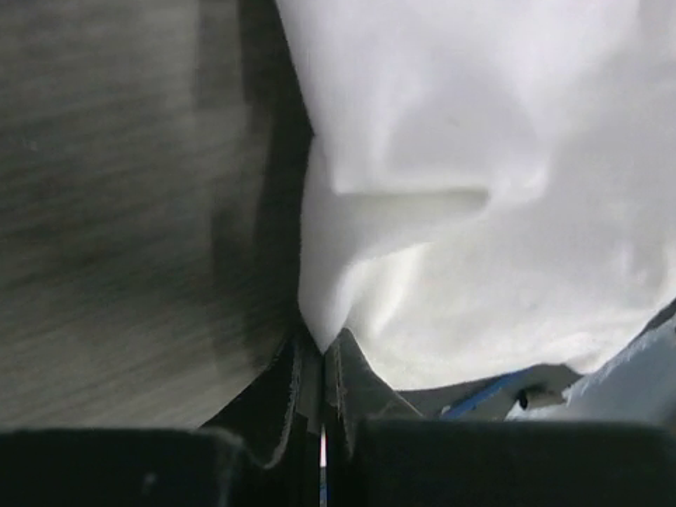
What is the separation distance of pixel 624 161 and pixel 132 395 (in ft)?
0.546

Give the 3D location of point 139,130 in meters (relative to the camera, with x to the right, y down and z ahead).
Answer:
(-0.038, -0.023, 0.104)

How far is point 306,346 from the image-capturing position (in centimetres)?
12.2

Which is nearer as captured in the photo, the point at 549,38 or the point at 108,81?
the point at 108,81

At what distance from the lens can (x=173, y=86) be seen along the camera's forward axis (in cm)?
10.4

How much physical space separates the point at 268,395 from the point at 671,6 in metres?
0.167

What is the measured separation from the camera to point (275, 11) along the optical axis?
0.356 ft

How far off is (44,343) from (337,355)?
6.2 cm

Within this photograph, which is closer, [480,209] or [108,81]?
[108,81]

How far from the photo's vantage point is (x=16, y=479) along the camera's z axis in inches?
1.25

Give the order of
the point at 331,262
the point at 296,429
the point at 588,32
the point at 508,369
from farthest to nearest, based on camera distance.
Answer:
the point at 508,369 → the point at 588,32 → the point at 331,262 → the point at 296,429

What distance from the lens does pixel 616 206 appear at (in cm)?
18.4

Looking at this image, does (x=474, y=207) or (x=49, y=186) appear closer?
(x=49, y=186)

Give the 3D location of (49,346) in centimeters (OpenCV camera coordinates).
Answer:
(-6.1, 2.0, 11.5)

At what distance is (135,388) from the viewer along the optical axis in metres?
0.135

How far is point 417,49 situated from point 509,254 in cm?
7.3

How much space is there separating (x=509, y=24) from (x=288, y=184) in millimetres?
70

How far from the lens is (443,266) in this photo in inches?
6.34

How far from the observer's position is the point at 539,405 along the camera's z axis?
0.283 metres

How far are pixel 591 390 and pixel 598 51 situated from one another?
25.4 cm

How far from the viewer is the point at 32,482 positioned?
3.2cm

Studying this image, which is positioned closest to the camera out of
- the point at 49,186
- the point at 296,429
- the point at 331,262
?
the point at 296,429

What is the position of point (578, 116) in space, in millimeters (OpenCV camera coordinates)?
(75, -42, 172)
